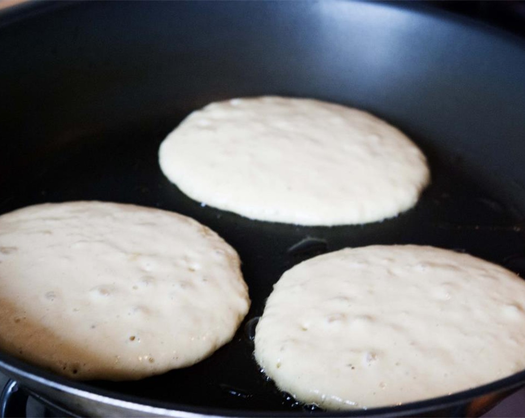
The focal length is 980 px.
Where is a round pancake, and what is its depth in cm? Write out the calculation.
Position in the image: (293, 161)
Opposite edges: (161, 149), (428, 176)
Span in the image = sqrt((428 - 161)**2 + (176 - 149)**2) = 268 px
Real span ~ 10.3 cm
Depth = focal length * real span / span in the image = 980 * 10.3 / 268 = 37.7 cm
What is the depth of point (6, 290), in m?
0.320
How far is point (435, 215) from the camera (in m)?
0.364
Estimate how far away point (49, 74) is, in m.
0.394
